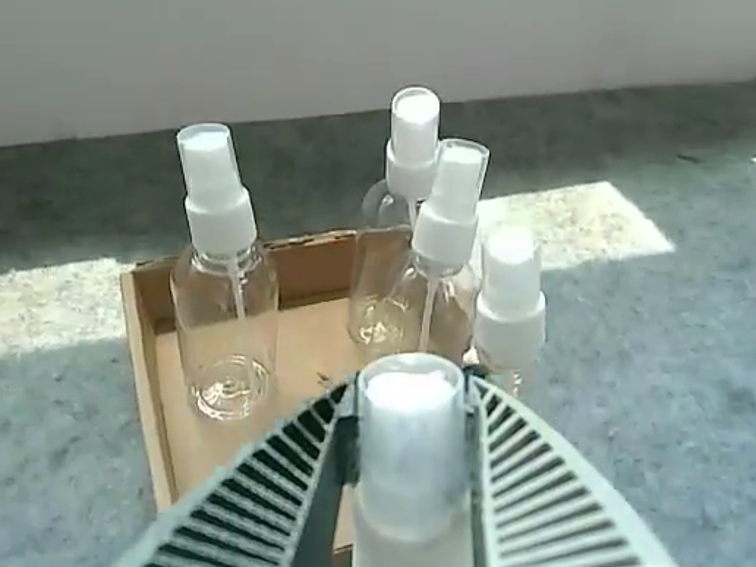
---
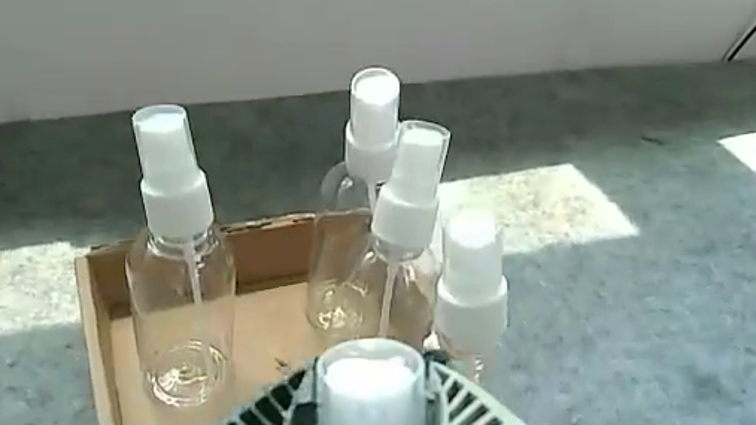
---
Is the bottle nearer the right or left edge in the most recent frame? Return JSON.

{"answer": "left"}

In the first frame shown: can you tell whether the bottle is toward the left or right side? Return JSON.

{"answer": "left"}

